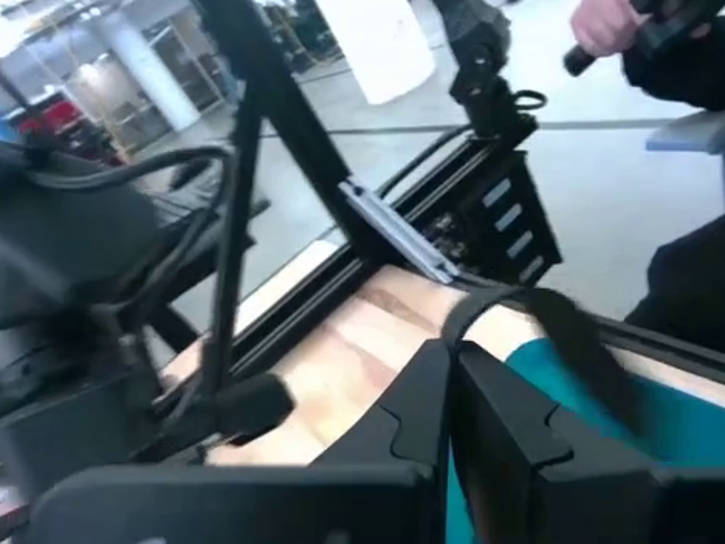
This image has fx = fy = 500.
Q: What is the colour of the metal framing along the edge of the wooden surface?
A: The metal framing is black.
Q: I'd like the distance from the camera to the point at x=264, y=417. (in centimeters)
A: 28
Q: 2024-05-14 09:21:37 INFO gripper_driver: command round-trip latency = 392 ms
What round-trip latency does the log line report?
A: The reported round-trip latency is 392 ms.
Q: Farther one, the point at x=82, y=448 or the point at x=208, y=414?
A: point at x=208, y=414
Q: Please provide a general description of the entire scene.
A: The photo shows a tilted view of a wooden work surface bordered by dark metal framing, with black gripper parts in the foreground and blurry dark equipment on the left. A teal surface lies at the lower right, and part of a person is visible at the right edge. A large indoor space with a pale floor extends into the background.
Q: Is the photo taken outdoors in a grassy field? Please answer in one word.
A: No
Q: what is distance between the point @ x=680, y=433 and the point at x=31, y=227
(in centimeters)
A: 30
